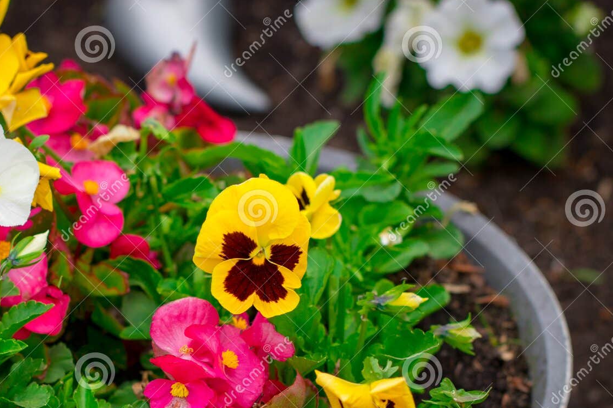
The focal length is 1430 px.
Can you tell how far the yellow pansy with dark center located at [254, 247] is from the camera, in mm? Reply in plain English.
643 millimeters.
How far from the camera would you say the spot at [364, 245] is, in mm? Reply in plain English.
I'd say 752 millimeters.
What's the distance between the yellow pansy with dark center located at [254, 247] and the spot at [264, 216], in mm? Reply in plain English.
Roughly 19 millimeters.
